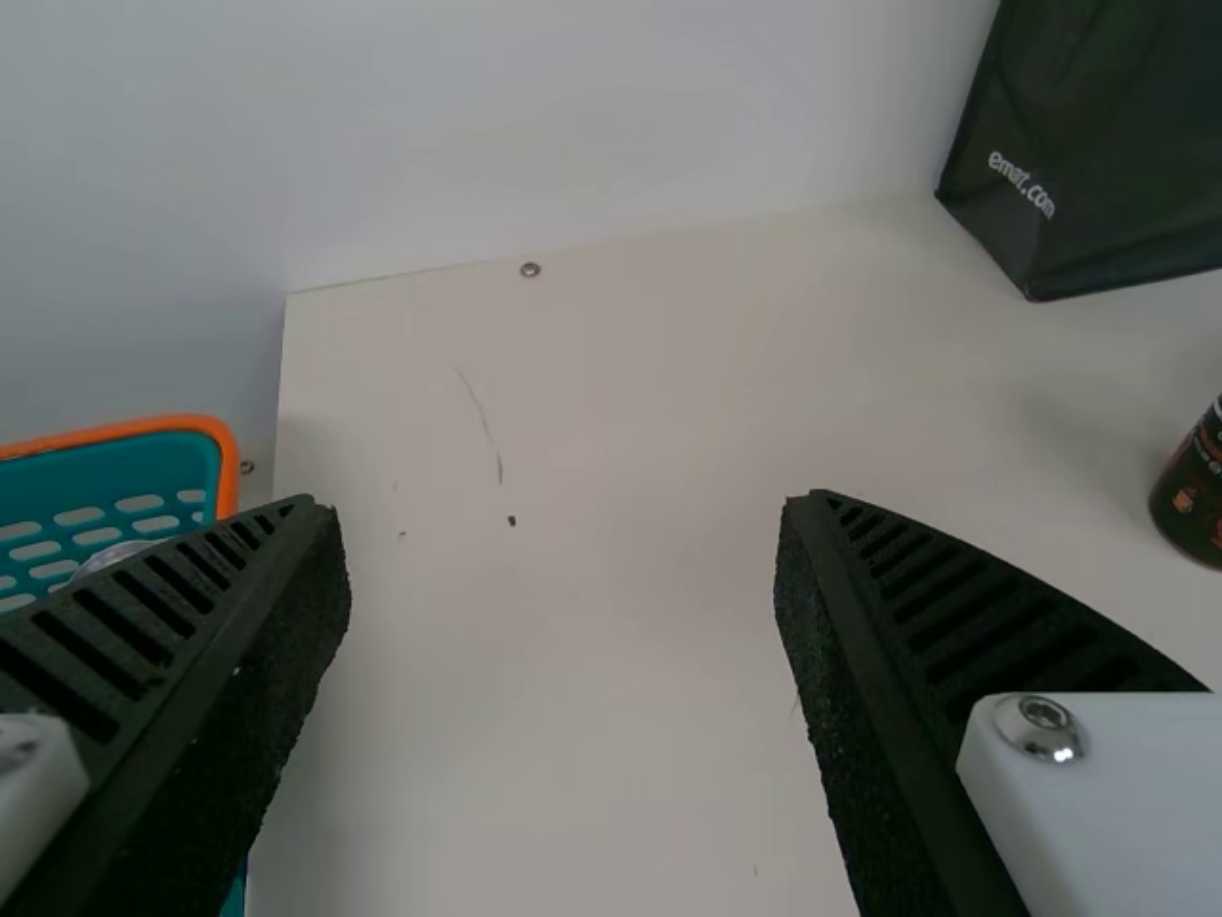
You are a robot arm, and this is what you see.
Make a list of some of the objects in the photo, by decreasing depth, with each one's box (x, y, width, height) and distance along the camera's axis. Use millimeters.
black bag: [936, 0, 286, 300]; 425 mm
teal plastic basket: [0, 430, 246, 487]; 412 mm
dark bottle: [1149, 395, 73, 174]; 356 mm

